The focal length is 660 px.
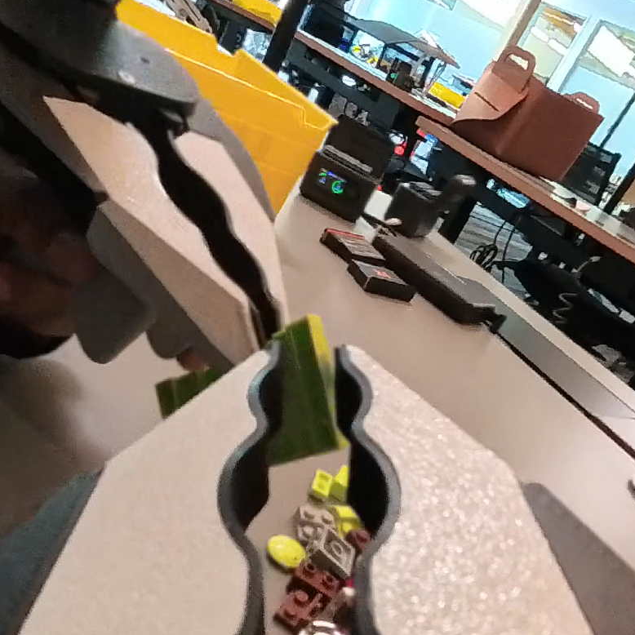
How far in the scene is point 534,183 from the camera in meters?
2.196

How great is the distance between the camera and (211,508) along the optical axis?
8.6 cm

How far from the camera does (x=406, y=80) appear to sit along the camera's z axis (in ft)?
8.795

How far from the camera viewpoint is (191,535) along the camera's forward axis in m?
0.081

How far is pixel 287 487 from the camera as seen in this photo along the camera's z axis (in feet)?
0.912

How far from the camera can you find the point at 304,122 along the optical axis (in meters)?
0.547
